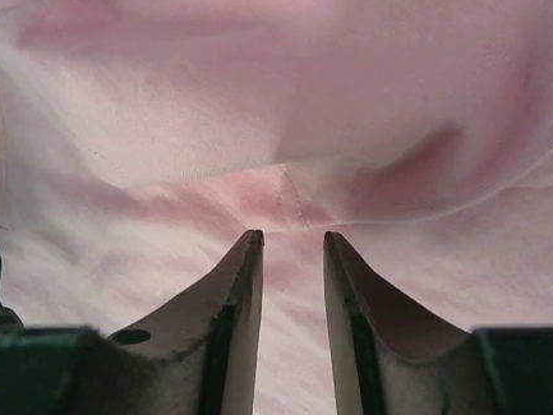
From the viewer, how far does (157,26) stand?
0.156 meters

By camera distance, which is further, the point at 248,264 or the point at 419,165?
the point at 419,165

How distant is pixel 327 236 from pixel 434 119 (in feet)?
0.147

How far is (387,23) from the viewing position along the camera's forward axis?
0.127 meters

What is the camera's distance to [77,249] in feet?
0.821

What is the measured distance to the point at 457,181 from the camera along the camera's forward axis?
0.136 metres

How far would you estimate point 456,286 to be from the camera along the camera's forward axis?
15.4 centimetres

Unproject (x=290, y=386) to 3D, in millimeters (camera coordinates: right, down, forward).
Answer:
(6, 74, 213)

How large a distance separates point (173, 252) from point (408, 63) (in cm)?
12.9

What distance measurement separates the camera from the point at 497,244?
0.462 feet

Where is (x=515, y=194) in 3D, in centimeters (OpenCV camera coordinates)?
(6.5, -0.3, 13.2)

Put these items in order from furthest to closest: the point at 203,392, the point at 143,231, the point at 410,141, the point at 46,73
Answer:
the point at 143,231
the point at 46,73
the point at 410,141
the point at 203,392

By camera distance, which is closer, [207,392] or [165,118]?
[207,392]

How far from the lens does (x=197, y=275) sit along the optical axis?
0.213m

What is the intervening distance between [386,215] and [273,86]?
0.051 meters

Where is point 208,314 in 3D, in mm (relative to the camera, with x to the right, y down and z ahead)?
(-11, 18, 87)

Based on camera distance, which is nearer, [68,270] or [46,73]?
[46,73]

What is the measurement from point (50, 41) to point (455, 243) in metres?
0.143

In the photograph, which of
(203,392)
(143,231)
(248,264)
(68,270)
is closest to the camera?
(203,392)

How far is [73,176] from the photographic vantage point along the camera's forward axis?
0.742 ft

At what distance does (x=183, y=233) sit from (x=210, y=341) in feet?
0.449

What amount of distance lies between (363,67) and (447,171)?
0.037 meters

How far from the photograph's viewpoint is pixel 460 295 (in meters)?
0.154
